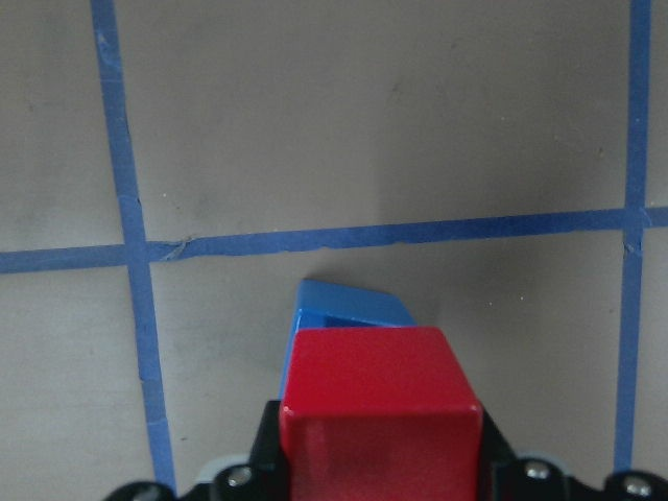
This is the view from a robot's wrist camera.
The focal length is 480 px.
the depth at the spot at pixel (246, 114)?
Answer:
21.7cm
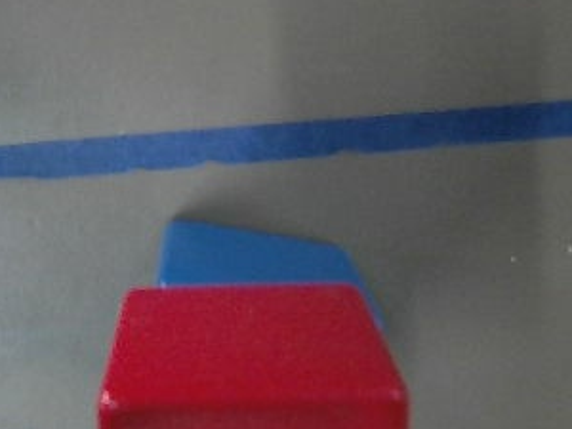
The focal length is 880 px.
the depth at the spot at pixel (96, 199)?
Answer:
23.0cm
